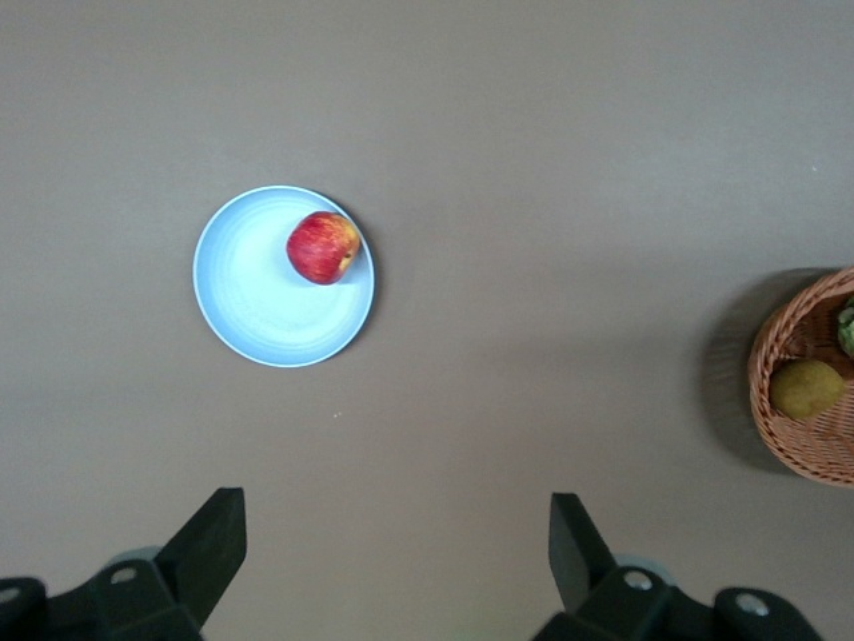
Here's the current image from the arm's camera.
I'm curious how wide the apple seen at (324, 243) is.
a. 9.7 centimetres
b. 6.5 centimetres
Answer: b
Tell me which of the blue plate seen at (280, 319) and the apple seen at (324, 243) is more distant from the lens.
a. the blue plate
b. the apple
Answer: a
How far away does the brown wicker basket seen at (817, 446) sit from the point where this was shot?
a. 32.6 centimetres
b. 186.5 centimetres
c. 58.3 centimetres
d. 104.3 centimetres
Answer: c
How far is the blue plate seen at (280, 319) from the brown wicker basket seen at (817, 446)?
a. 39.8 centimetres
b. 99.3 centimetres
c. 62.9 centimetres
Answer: c
